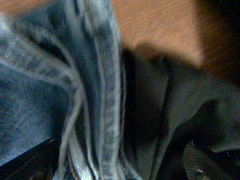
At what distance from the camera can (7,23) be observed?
0.322 ft

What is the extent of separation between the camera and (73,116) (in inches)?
4.32

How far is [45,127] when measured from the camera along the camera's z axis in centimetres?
11.1

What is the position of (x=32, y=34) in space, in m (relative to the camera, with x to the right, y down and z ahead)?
(-0.056, -0.035, 0.104)

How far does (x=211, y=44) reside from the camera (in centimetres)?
12.2

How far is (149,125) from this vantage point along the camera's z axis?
117mm

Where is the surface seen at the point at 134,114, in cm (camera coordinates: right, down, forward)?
(1.0, 1.8, 11.5)

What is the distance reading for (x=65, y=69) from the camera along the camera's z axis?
106 mm

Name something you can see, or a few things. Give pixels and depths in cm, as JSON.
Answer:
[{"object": "dark cloth", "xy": [188, 100], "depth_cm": 12.1}]

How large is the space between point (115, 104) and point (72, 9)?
67 mm

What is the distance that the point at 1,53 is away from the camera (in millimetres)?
100

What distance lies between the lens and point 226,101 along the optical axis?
123 mm

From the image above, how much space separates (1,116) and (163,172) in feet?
0.401

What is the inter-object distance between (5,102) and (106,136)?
0.072 metres

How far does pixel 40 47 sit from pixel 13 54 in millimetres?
16
